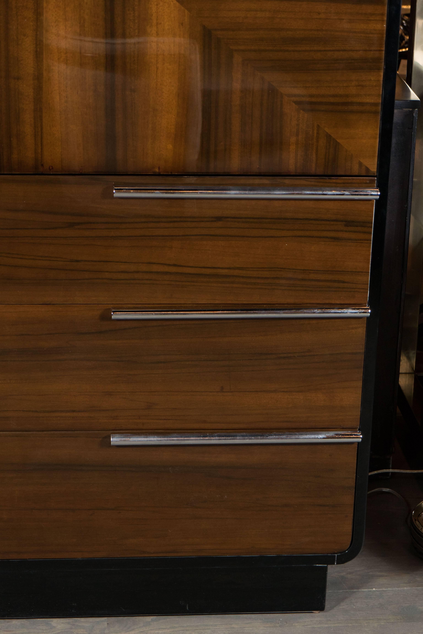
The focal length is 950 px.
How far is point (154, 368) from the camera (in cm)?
151.6
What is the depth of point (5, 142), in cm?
142.3
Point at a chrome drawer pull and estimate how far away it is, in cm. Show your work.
Position in the image: (246, 193)
Endpoints: (113, 191), (377, 194)
Size in the image = √((377 - 113)² + (194 - 191)²) = 264 px
True size ≈ 40.0 cm
Depth = focal length × true size / size in the image = 950 × 40.0 / 264 = 143.9 cm
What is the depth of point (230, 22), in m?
1.393
